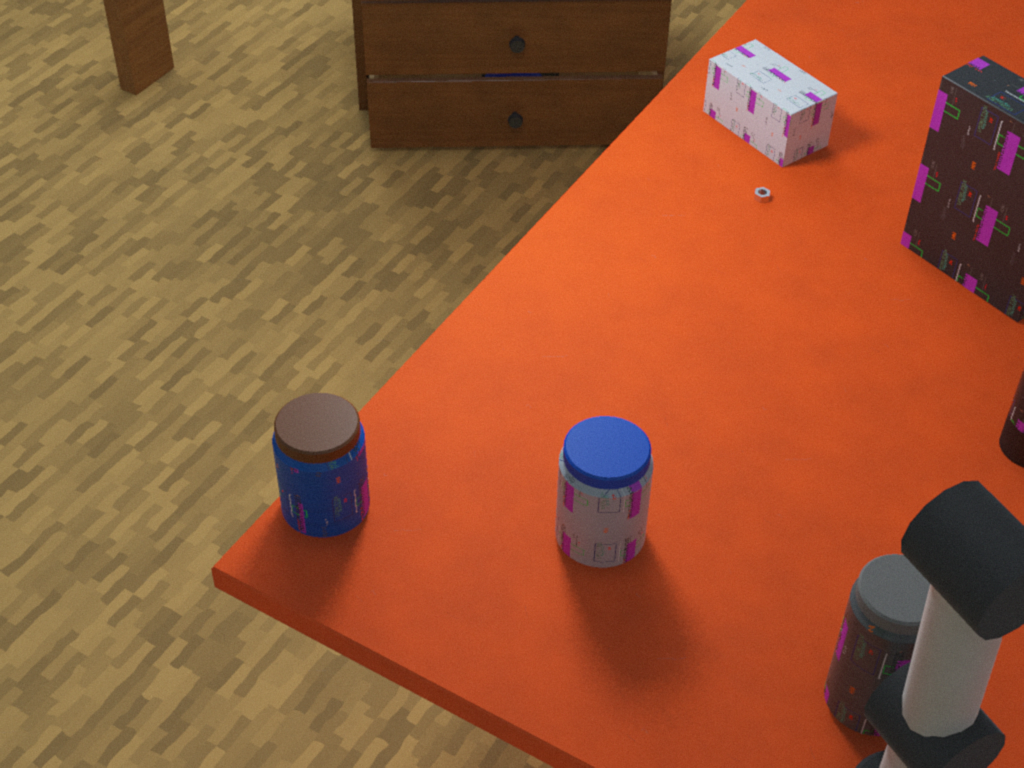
In terms of distance from the camera, does the box seen at <769, 102> exceed the jar seen at <603, 491>? Write 1 for yes and 0 for no. 1
Pixel <760, 55> is how far from the camera? Use m. No need to be exact. Number only. 1.8
Answer this for the image: pixel <615, 436> closer to the camera than pixel <66, 233>? Write 1 for yes and 0 for no. 1
Can you estimate how far the box seen at <769, 102> is from the jar seen at <603, 491>? Use m. No need to be exact. Number only. 0.6
Depth to pixel <281, 495>, please. Use m. No need to be exact. Number only. 1.3
